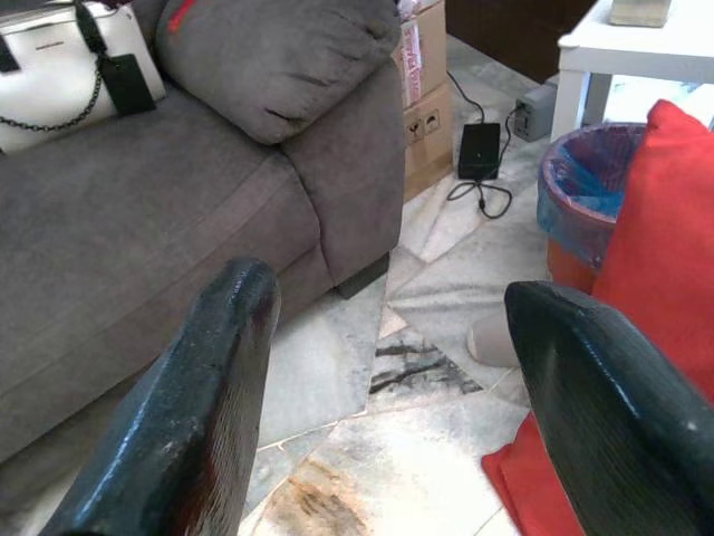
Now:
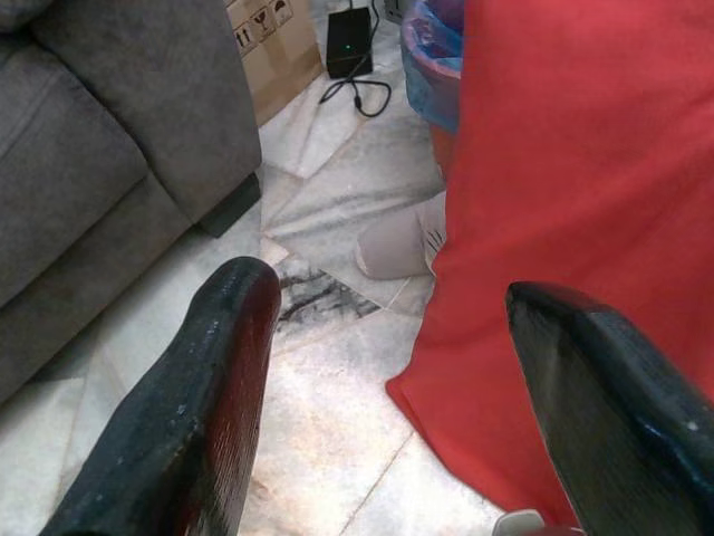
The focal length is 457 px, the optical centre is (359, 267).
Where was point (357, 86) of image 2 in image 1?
[482, 189]
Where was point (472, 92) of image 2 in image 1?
[619, 256]
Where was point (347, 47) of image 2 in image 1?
[478, 155]
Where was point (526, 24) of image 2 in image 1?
[671, 227]
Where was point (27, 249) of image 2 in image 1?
hidden
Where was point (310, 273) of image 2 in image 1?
[423, 345]
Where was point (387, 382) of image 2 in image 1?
[483, 457]
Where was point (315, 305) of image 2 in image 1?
[425, 374]
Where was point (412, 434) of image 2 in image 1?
[500, 509]
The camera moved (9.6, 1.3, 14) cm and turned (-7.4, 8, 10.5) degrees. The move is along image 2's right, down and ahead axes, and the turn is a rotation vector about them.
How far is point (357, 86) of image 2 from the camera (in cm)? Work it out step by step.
In image 1: (482, 189)
Lens distortion: small
Without the rotation = (482, 189) rotated by (7.4, -8, -10.5) degrees = (397, 114)
Parallax in x = 397 - 357 = 40 px
Pixels from centre = 397 - 359 = 38 px
Depth = (focal length * move right - pixels from centre * move ahead) / parallax = (457 * 9.6 - 38 * 14) / 40 = (4387.2 - 532) / 40 = 3855.2 / 40 = 96.4 cm
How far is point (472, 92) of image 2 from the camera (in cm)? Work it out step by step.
In image 1: (619, 256)
Lens distortion: small
Without the rotation = (619, 256) rotated by (7.4, -8, -10.5) degrees = (533, 160)
Parallax in y = 160 - 92 = 68 px
Pixels from centre = 160 - 267 = -107 px
Depth = (focal length * move down - pixels from centre * move ahead) / parallax = (457 * 1.3 - (-107) * 14) / 68 = (594.1 - (-1498)) / 68 = 2092.1 / 68 = 30.8 cm
